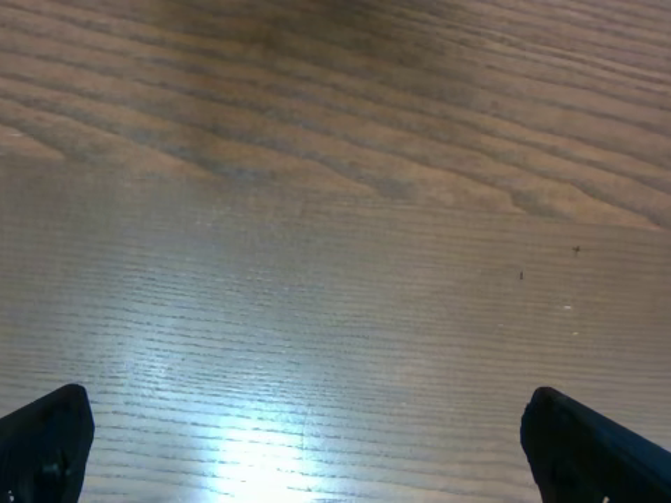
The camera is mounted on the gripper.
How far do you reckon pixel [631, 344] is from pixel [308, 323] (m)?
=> Just about 0.207 m.
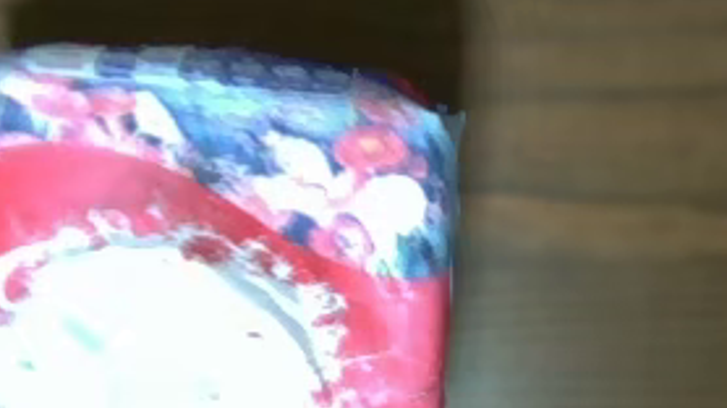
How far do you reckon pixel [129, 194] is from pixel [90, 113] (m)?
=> Just about 0.019 m.
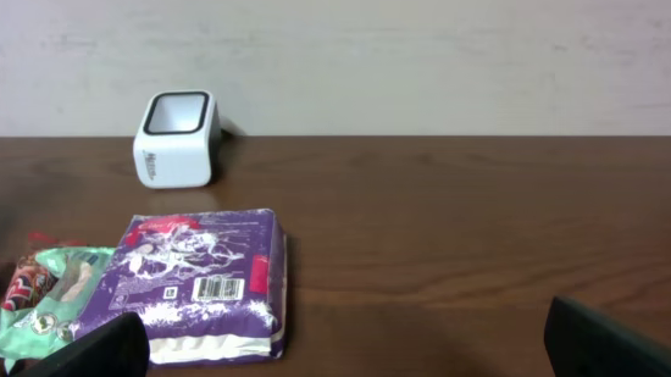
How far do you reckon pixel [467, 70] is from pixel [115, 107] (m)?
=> Just about 0.527 m.
